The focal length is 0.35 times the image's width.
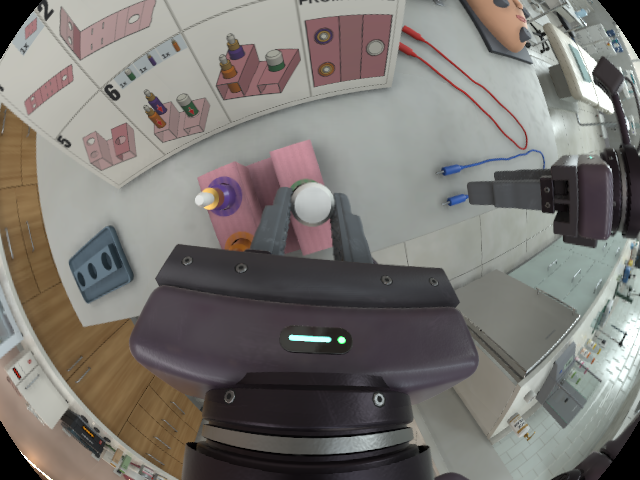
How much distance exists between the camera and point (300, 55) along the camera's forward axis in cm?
16.8

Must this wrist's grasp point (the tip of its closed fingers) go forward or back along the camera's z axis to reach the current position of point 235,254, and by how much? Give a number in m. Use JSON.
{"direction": "back", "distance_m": 0.086}

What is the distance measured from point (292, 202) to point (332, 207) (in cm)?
2.6

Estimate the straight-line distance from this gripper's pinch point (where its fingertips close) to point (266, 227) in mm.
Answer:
59

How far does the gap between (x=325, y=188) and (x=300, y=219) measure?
0.026m

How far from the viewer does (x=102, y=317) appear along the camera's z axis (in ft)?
0.928

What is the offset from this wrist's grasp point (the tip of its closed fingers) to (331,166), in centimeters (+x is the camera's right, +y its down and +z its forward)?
(2.0, -6.1, 9.8)

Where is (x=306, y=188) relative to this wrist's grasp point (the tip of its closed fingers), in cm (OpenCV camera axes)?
(-0.3, -0.5, -2.3)

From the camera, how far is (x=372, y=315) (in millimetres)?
62

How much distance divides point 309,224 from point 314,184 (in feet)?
0.087

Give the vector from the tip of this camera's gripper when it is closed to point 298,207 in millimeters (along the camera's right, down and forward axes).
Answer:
(-8, 7, -21)

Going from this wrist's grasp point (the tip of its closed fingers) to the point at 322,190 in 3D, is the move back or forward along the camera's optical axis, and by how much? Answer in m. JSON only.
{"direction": "back", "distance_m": 0.022}

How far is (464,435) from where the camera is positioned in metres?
0.752

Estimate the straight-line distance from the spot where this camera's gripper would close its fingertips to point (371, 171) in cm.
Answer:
13.7

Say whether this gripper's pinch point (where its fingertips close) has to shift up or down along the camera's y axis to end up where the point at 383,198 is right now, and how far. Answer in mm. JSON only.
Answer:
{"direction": "up", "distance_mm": 25}

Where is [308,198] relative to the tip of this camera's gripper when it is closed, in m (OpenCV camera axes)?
(-0.001, 0.002, -0.021)

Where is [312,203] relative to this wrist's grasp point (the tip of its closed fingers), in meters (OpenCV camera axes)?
(0.001, 0.005, -0.021)

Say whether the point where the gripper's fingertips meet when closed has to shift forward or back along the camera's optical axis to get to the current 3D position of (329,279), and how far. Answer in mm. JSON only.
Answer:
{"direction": "back", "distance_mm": 89}

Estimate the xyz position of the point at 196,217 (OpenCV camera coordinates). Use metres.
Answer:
(-0.163, -0.030, 0.260)

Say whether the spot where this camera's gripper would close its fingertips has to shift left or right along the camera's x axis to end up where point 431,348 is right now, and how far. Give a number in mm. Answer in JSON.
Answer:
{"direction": "right", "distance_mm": 39}
